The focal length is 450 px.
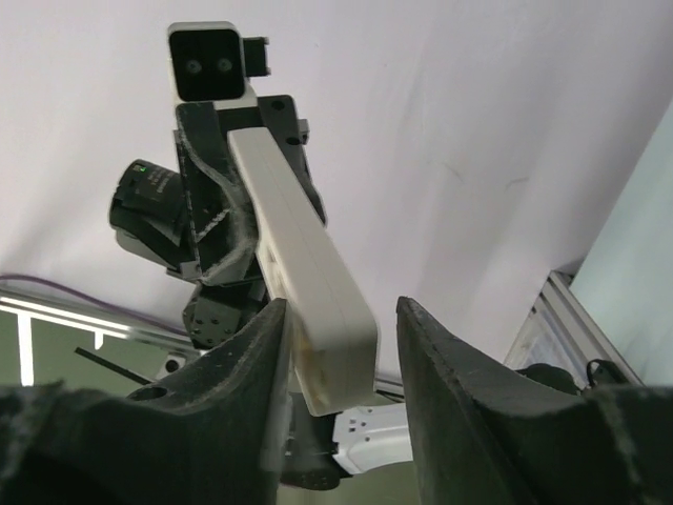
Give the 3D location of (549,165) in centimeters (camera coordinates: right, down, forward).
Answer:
(31.1, -12.7, 65.1)

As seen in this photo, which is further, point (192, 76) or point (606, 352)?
point (606, 352)

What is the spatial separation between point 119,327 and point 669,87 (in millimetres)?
912

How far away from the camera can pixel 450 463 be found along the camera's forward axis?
0.071m

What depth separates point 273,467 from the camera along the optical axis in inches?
4.08

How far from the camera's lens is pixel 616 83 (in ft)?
1.944

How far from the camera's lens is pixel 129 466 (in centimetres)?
4.4

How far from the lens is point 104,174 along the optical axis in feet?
2.332

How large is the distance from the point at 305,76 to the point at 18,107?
1.418 feet

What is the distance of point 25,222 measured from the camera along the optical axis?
0.760 meters

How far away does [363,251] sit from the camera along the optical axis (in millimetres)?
737

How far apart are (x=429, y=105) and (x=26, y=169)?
629mm

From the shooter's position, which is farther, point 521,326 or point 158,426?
point 521,326

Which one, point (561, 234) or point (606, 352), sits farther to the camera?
point (561, 234)

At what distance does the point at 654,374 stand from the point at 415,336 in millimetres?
492

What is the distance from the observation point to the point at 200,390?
0.075 m

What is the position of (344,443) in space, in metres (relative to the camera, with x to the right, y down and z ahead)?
(0.009, 0.211, 0.499)

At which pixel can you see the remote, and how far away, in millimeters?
(303, 253), 147 millimeters
